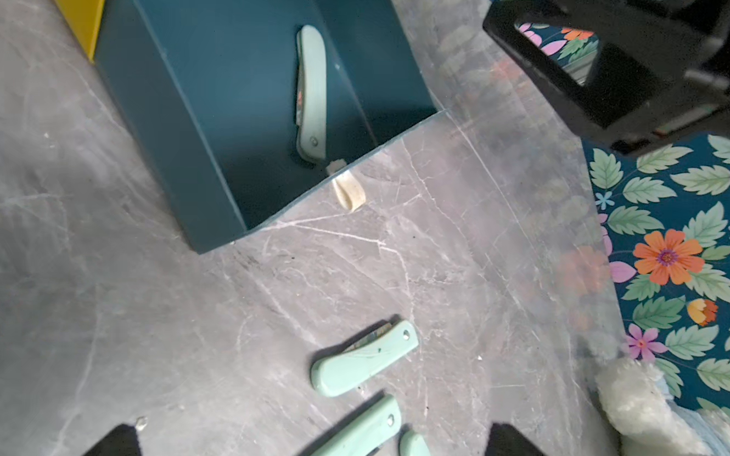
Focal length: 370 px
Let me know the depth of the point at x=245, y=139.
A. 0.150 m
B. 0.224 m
B. 0.224 m

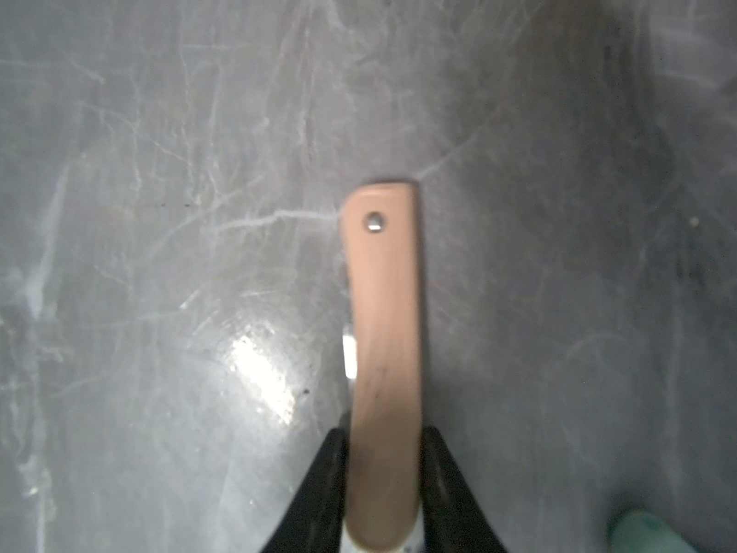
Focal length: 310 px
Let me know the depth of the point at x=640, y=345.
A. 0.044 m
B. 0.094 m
B. 0.094 m

